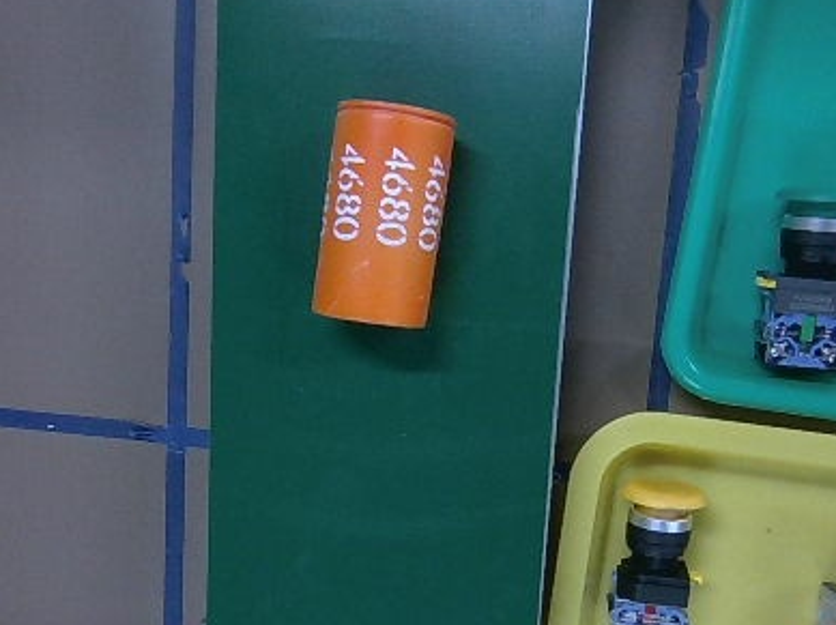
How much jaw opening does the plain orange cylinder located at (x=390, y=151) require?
0.045 metres

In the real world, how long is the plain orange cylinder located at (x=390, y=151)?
0.082 metres

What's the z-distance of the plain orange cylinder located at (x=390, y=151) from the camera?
0.371 metres

